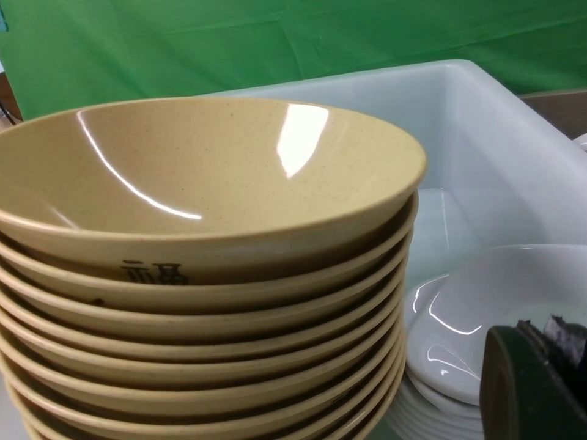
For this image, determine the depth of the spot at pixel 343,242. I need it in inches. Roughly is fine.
Approximately 8 inches.
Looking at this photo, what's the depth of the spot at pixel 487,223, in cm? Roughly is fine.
Approximately 51 centimeters.
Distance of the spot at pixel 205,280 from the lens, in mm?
Approximately 197 millimeters.
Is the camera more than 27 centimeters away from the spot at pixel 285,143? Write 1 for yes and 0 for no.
1
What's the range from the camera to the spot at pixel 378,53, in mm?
Approximately 623 millimeters.
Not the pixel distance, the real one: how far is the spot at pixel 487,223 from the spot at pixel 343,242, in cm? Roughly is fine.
Approximately 34 centimeters.
